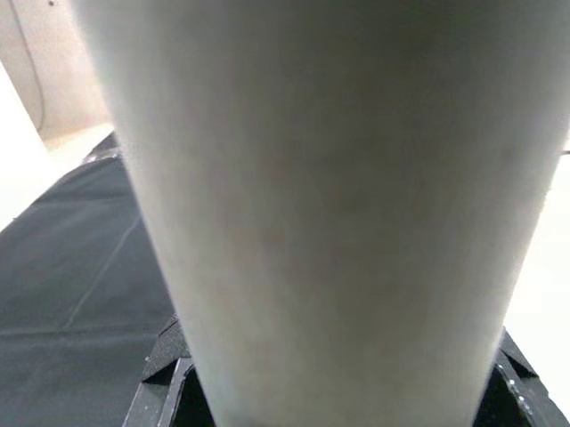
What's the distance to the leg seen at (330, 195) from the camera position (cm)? 4.3 cm
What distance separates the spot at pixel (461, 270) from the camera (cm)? 4.9 cm
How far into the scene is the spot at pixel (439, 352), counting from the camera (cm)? 5.5 cm
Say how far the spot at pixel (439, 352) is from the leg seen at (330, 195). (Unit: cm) 3.2 cm
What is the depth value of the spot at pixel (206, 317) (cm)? 5.7 cm
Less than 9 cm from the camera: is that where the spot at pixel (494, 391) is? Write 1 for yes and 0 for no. 1
